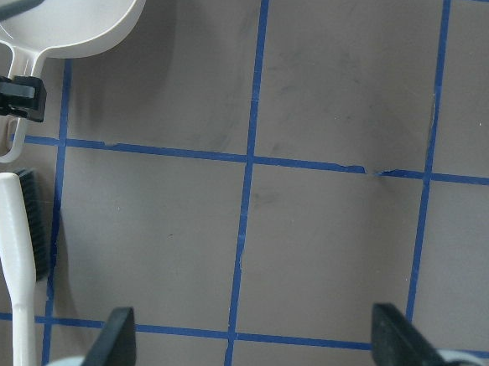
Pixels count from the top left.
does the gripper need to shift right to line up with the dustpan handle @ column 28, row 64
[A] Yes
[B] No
[B] No
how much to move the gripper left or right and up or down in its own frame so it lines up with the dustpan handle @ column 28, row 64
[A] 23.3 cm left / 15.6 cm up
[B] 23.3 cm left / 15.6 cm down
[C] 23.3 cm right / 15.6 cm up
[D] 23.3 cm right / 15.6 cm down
[A] 23.3 cm left / 15.6 cm up
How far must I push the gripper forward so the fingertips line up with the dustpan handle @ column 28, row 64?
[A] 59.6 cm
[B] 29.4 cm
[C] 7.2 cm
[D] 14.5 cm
[B] 29.4 cm
